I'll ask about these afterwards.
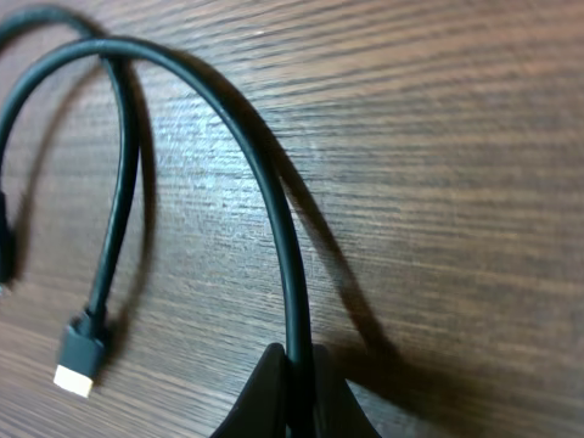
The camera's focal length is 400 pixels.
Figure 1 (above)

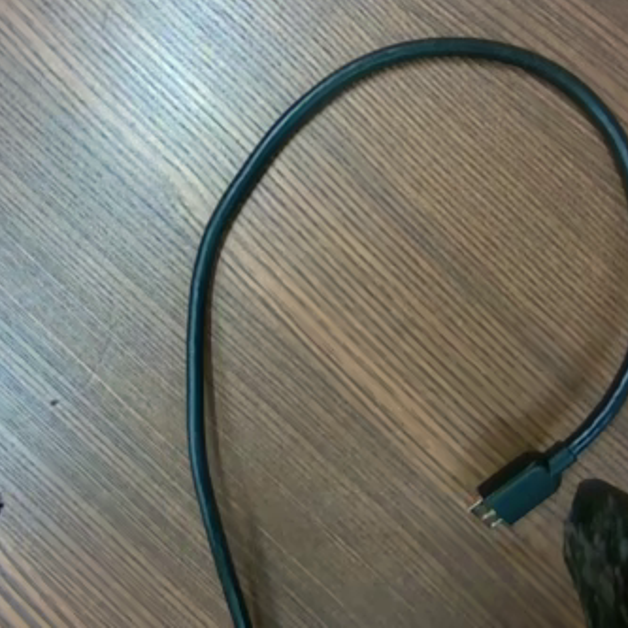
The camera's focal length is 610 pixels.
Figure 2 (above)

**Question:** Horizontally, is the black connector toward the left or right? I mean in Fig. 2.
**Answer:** right

